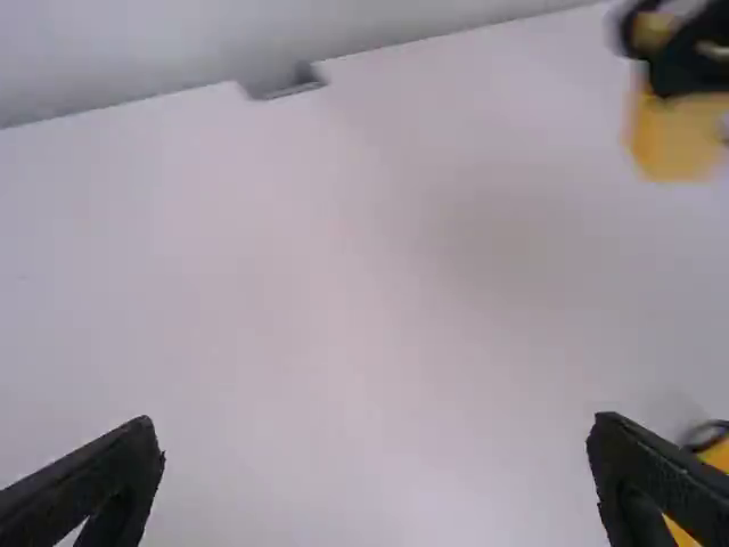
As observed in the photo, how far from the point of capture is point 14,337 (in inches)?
7.95

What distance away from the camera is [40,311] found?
0.211 m

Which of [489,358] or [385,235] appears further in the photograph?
[385,235]

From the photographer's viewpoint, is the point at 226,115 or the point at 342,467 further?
the point at 226,115

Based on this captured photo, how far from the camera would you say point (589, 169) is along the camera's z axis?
361mm

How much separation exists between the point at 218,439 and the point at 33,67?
256 millimetres

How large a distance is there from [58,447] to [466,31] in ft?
1.559

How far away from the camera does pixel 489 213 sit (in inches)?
12.15

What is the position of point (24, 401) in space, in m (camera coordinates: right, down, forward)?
(-0.150, 0.053, 0.189)

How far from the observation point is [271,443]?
7.85 inches

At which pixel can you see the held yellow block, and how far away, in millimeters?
[674, 139], 145 millimeters

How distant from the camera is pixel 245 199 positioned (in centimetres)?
27.3

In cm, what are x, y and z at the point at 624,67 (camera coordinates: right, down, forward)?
(27.0, -22.7, 47.5)

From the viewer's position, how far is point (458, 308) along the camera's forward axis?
0.854 feet

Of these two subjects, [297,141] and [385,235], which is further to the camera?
[297,141]

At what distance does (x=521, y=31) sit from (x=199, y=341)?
1.505 feet

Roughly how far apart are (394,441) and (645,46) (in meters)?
0.188

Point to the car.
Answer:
(715,458)

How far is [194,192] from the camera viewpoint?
268mm
